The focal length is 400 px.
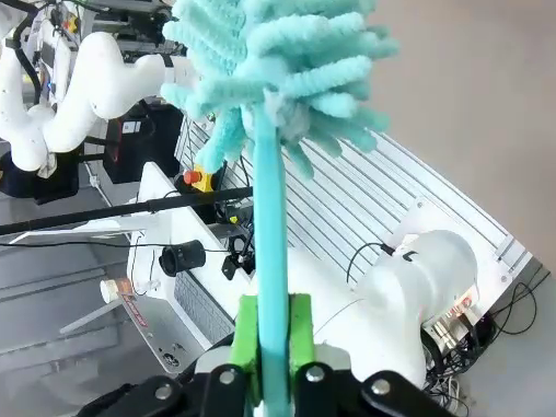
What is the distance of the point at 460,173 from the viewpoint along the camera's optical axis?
517 mm

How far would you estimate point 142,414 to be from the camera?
0.083m

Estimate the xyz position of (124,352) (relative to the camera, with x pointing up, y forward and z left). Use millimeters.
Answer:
(-1150, 2838, 1224)

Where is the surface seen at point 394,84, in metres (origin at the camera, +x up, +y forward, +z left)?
(0.190, 0.568, -0.179)

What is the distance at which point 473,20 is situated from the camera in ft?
1.526

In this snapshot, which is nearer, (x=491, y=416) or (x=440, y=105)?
(x=440, y=105)

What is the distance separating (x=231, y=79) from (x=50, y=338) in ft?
10.776

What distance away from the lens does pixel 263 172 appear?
0.118 metres

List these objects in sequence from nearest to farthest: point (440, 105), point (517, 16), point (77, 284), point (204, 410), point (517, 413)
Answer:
point (204, 410) < point (517, 16) < point (440, 105) < point (517, 413) < point (77, 284)

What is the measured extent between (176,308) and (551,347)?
1293 millimetres

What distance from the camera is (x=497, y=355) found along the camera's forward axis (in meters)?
1.243

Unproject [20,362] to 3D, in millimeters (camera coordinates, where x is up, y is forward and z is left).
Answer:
(-1158, 2376, 1950)

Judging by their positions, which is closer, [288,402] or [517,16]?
[288,402]

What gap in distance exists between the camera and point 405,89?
558 millimetres

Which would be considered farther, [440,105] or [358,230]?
[358,230]

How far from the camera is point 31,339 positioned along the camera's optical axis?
2.566 meters

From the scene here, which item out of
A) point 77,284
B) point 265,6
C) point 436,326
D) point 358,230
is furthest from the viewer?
point 77,284

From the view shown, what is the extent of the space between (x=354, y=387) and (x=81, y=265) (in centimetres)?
372.4

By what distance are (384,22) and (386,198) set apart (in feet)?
1.126

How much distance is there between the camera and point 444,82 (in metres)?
0.514

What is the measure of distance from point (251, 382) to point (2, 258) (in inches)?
151.22

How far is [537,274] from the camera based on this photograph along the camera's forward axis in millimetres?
1134

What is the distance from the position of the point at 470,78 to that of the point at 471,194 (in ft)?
0.534
